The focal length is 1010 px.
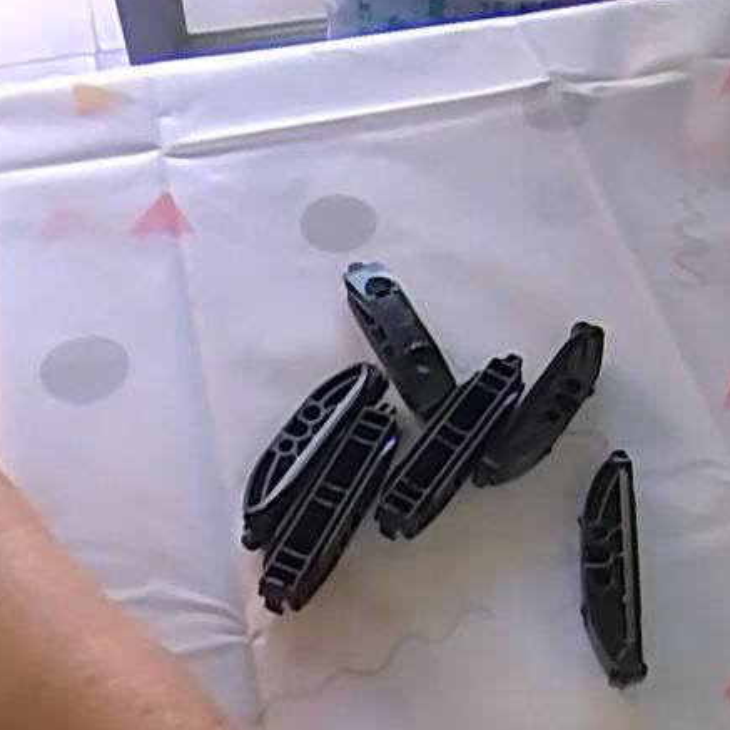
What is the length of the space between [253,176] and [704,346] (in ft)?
0.67

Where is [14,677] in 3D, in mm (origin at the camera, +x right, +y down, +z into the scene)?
(-79, 71, 234)

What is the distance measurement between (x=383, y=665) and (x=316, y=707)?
0.03m

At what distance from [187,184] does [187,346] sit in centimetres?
8.9

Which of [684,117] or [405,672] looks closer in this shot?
[405,672]

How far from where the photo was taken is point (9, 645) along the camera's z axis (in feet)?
0.78

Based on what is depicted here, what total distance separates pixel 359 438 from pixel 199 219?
0.14 metres

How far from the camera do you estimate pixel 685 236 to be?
42.6cm

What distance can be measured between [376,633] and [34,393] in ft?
0.51

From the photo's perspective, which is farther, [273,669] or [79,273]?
[79,273]

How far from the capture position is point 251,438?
14.58 inches

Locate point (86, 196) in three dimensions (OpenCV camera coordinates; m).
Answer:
(-0.120, -0.073, 0.442)

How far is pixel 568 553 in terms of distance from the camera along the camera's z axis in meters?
0.35

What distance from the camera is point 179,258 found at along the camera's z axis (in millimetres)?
427

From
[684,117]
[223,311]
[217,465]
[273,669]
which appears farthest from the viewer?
[684,117]

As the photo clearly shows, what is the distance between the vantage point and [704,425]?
0.38 meters

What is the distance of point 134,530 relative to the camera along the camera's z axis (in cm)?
35.1

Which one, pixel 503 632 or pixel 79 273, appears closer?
pixel 503 632

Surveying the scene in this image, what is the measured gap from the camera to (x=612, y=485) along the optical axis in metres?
0.35

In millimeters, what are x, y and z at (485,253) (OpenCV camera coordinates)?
(50, -47, 419)

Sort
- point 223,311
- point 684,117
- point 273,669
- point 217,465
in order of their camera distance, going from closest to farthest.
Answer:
point 273,669, point 217,465, point 223,311, point 684,117

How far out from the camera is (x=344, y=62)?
19.14 inches
